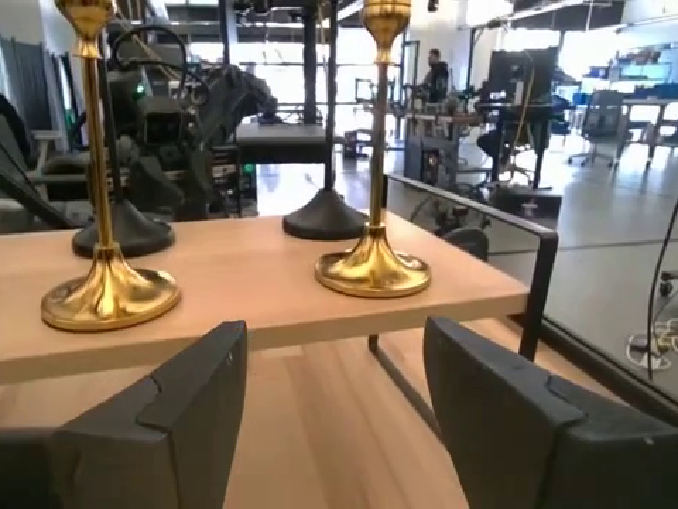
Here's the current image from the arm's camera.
In this image, the depth of the surface at (164, 143) is roughly fifty-four centimetres.
Between the surface at (180, 129) and the surface at (390, 455), the one that comes first in depth is the surface at (390, 455).
The surface at (382, 249) lies at a distance from the surface at (164, 143) of about thirty-nine centimetres.
